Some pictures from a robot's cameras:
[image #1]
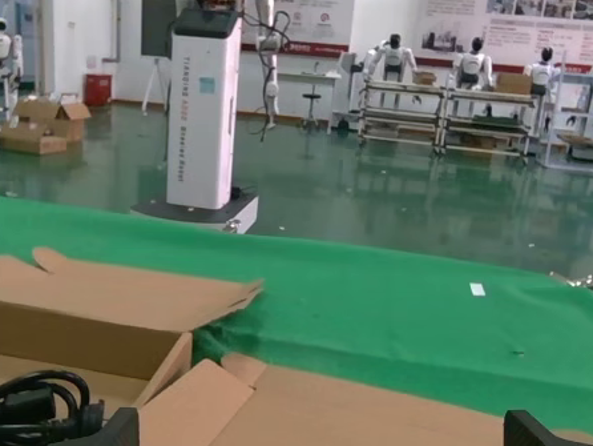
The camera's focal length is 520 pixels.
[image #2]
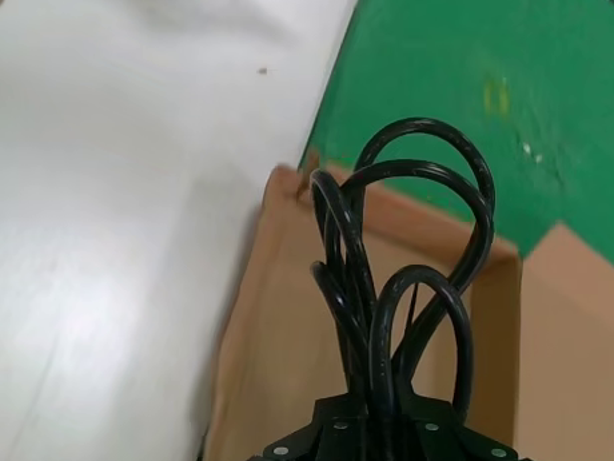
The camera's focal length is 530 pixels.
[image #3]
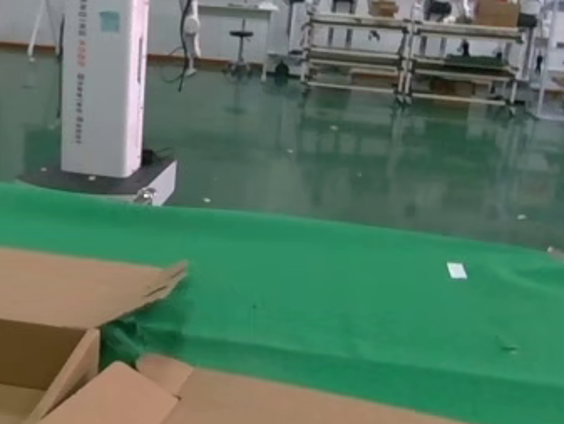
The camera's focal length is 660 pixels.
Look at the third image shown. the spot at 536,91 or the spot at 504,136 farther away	spot at 536,91
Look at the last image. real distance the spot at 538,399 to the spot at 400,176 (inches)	138.6
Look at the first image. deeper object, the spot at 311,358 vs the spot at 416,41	spot at 416,41
